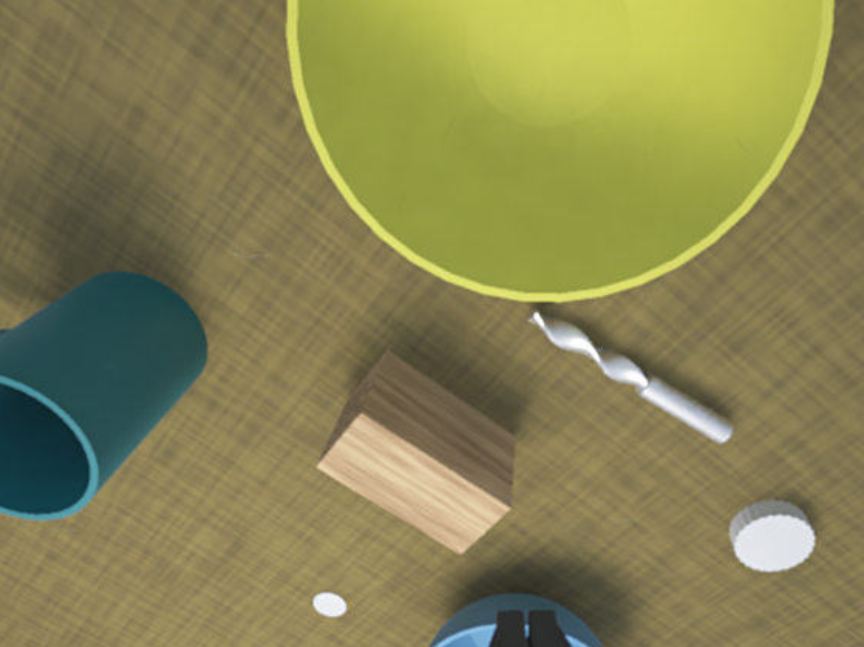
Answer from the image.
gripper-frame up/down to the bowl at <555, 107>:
up: 3.8 in
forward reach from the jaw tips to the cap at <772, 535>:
7.7 in
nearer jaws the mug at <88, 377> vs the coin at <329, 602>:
the mug
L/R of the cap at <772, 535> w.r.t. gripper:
right
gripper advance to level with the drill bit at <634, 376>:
7.5 in
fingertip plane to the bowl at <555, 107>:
7.0 in
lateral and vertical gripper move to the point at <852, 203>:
right: 5.9 in, then up: 2.3 in
